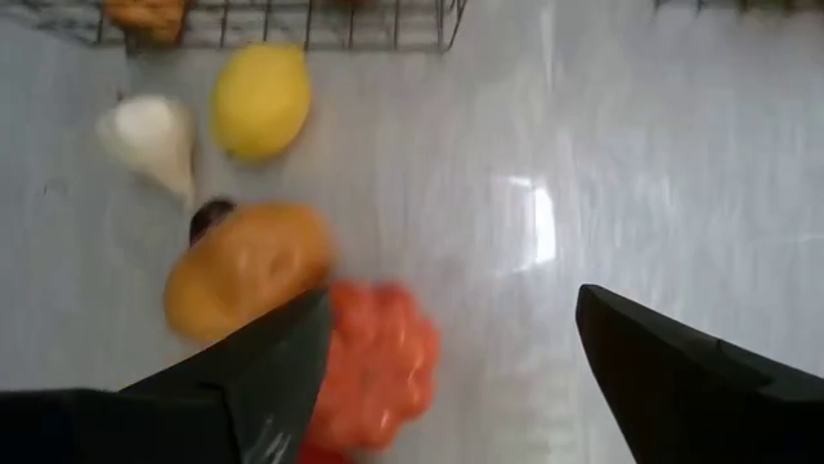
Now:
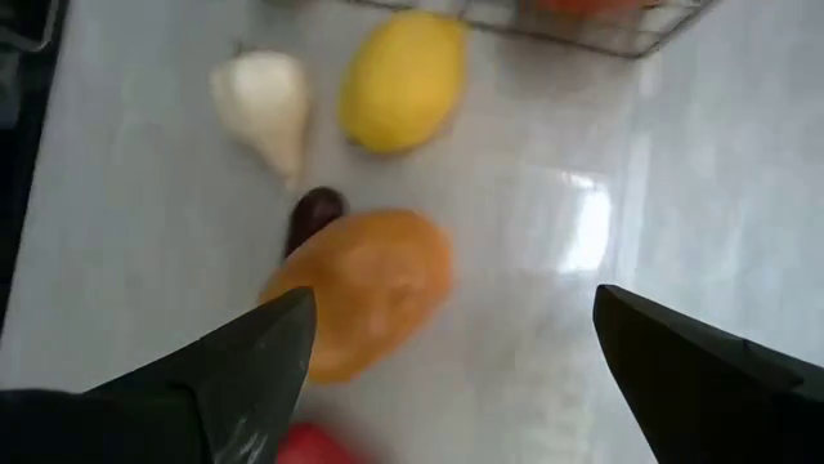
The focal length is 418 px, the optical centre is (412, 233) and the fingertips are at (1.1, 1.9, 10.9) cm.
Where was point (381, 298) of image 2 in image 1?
[263, 273]
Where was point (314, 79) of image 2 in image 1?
[194, 110]
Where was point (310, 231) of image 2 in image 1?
[202, 234]
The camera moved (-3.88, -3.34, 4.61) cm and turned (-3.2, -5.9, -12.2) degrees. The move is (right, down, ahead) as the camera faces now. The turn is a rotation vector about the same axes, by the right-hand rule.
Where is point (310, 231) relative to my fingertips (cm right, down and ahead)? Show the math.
In image 1: (202, 234)
Lens distortion: small
Corrected for the turn = (202, 234) rotated by (3.2, 5.9, 12.2) degrees = (259, 173)
Disparity in y = 173 − 231 = -58 px
Pixels from centre = 173 − 233 = -60 px
Depth = (focal length × move down − pixels from centre × move ahead) / disparity = (418 × (-3.34) − (-60) × 4.61) / (-58) = (-1396.12 − (-276.6)) / (-58) = -1119.52 / (-58) = 19.3 cm
Right of the camera = (x − centre x) × depth / focal length = (310 − 412) × 19.3 / 418 = -4.7 cm
Down from the camera = (y − centre y) × depth / focal length = (231 − 233) × 19.3 / 418 = -0.1 cm
Offset = (right, down, depth) − fingertips = (-4.7, -0.1, 19.3) − (1.1, 1.9, 10.9) = (-5.8, -2.0, 8.4) cm
Between the fingers? no
